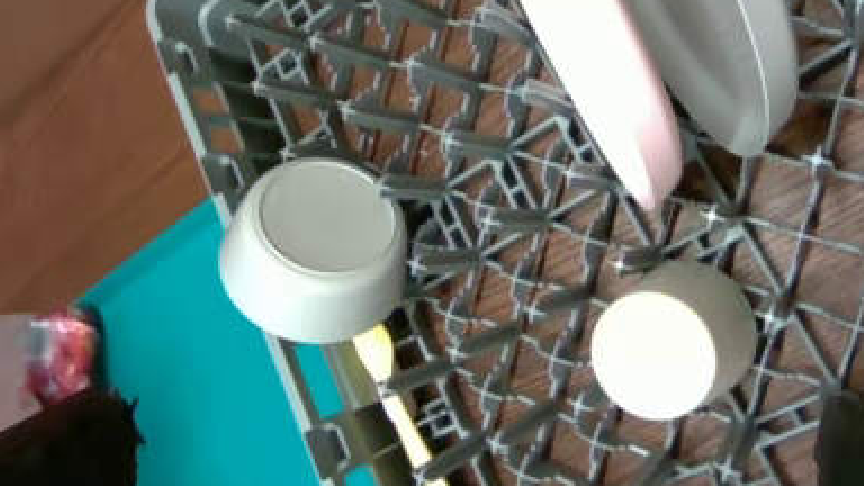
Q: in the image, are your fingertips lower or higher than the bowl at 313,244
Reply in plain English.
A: In the image, the fingertips appear lower than the bowl at 313,244.
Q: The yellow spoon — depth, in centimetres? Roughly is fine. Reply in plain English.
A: It's 47 cm away.
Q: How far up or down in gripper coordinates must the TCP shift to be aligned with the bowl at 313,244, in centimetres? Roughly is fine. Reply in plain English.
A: It's 15 cm down.
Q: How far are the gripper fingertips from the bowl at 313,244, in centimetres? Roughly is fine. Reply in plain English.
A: Looks like 34 cm.
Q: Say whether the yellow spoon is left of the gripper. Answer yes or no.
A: Yes.
